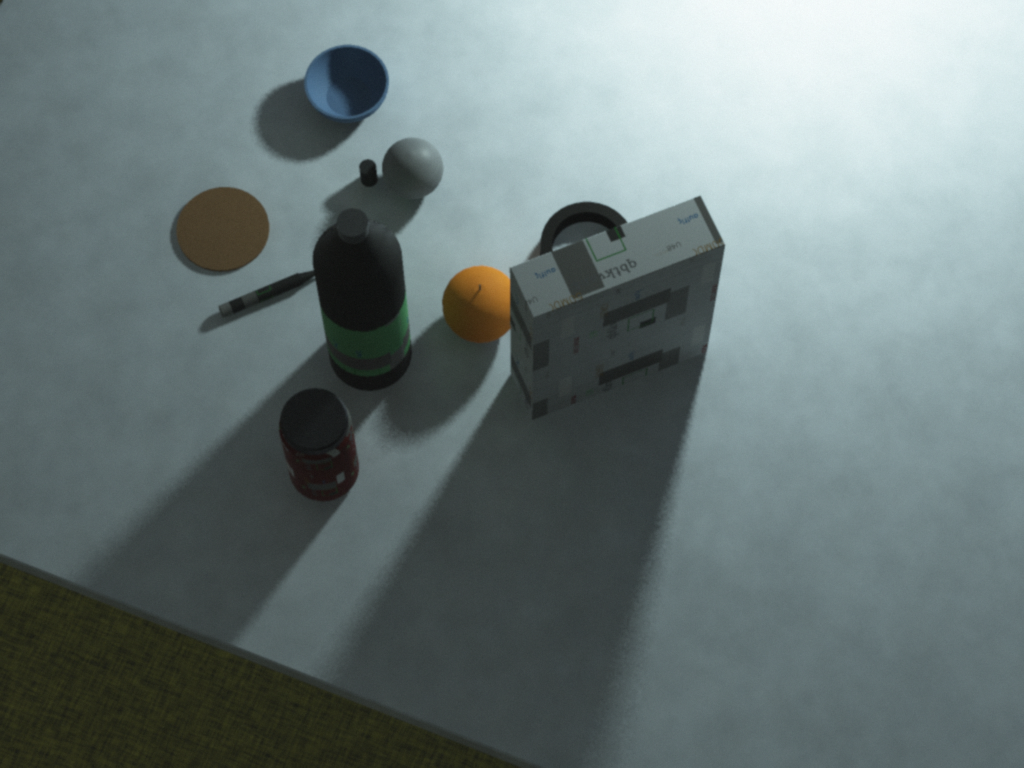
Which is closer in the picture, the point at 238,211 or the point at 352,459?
the point at 352,459

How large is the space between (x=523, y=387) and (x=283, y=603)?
13.12 inches

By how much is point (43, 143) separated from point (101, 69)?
4.33 inches

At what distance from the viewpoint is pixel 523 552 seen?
8.409 ft

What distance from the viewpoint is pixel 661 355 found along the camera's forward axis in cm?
260.3

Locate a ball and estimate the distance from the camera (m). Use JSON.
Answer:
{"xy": [412, 168], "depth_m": 2.664}

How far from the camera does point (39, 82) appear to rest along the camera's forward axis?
2.778 metres

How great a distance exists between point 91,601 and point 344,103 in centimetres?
92.2

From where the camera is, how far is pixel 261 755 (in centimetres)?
326.5

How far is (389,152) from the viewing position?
8.796 feet

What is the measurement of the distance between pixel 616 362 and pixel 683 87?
37.9 centimetres

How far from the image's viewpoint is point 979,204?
106.92 inches

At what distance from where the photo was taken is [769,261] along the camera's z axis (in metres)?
2.690

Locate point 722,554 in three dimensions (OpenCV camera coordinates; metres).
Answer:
(0.216, 0.175, 2.562)

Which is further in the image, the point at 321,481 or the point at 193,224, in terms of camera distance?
the point at 193,224

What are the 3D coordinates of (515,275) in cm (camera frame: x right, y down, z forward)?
(0.3, -10.4, 239.6)

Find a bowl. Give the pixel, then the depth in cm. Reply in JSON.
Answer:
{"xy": [346, 83], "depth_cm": 277.2}

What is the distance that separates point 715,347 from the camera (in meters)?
2.651

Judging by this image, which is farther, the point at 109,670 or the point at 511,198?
the point at 109,670
